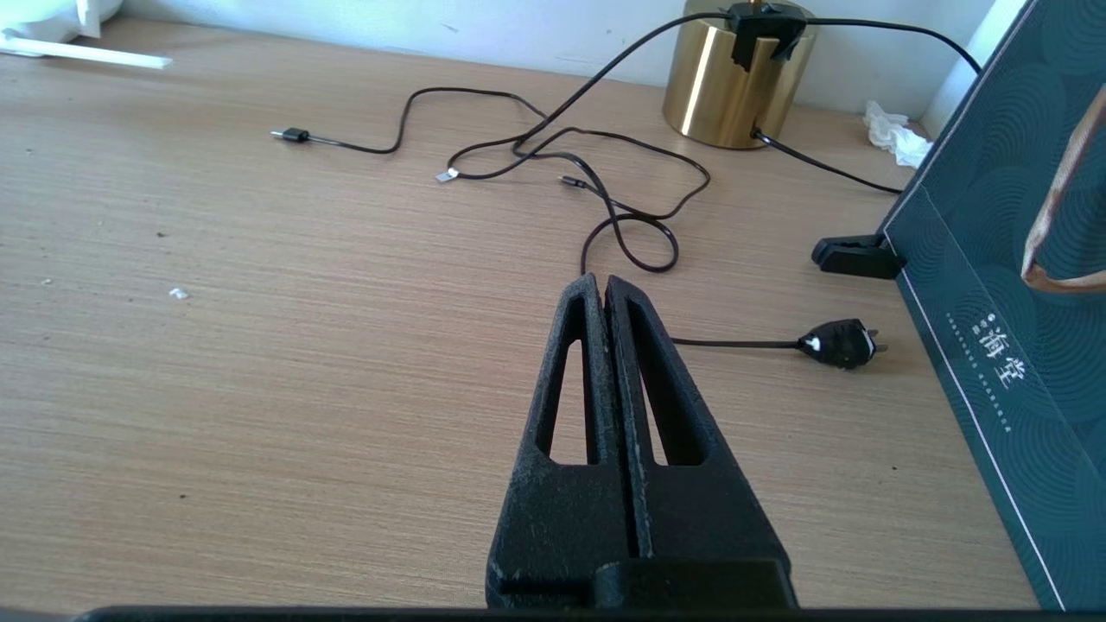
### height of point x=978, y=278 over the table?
5.6 cm

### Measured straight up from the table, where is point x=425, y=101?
0.0 cm

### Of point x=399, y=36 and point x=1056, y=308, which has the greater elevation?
point x=1056, y=308

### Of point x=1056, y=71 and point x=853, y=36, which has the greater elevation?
point x=1056, y=71

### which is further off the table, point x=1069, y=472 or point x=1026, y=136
point x=1026, y=136

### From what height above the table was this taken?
26.7 cm

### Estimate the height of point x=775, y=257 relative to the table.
0.0 cm

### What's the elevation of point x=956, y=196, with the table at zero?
7.4 cm

